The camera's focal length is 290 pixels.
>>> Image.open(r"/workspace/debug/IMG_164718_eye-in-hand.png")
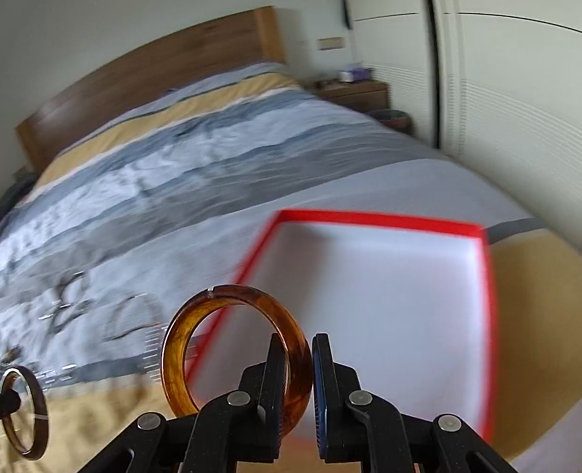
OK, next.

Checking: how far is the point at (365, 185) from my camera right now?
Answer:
About 0.382m from the camera.
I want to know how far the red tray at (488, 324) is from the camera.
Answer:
I'd say 0.167m.
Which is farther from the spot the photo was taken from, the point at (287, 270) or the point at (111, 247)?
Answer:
The point at (111, 247) is more distant.
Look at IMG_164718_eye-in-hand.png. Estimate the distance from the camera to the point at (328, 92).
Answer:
The depth is 1.455m.
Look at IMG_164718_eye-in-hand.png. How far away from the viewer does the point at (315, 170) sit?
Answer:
0.450m from the camera.
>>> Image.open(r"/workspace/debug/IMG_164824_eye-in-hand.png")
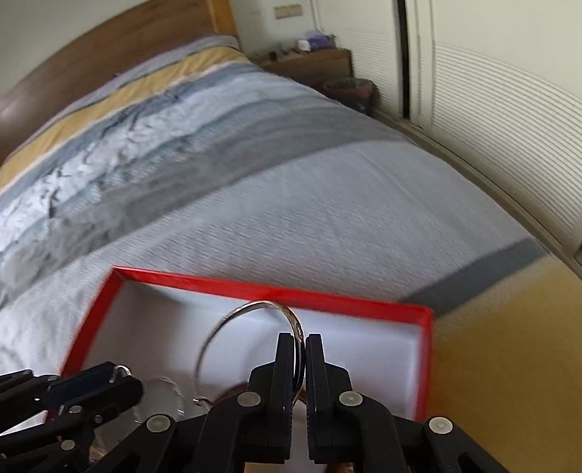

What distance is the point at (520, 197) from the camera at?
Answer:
It's about 0.715m away.
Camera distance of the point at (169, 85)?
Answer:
The point at (169, 85) sits about 0.978m away.
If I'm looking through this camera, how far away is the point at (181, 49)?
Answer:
The depth is 1.128m.
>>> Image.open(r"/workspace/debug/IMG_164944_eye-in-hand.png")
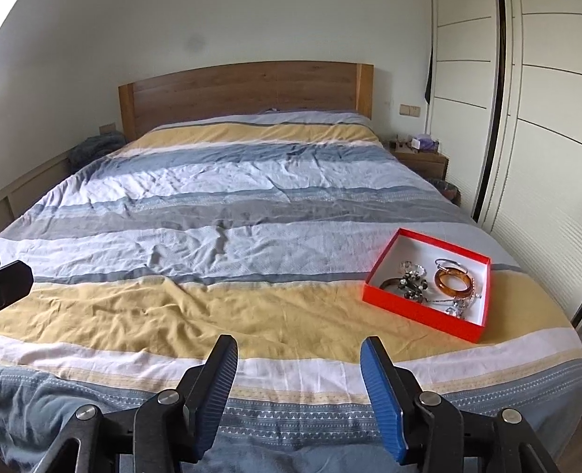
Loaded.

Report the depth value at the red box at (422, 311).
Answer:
0.392m or so.
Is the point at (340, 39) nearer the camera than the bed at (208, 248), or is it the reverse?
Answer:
I'd say the bed at (208, 248).
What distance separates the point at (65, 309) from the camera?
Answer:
Estimated at 0.414m.
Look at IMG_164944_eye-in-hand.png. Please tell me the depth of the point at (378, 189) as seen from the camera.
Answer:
Maybe 0.891m.
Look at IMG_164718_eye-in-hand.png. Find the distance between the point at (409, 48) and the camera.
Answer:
Looks like 1.143m.
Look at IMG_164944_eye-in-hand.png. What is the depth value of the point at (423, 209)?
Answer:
Approximately 0.755m.
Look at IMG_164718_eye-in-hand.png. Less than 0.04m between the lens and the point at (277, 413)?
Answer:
No
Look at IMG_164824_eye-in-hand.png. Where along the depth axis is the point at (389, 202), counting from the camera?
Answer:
The point at (389, 202) sits about 0.228m away.
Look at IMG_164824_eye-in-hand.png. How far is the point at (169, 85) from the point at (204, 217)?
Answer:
Around 1.022m.
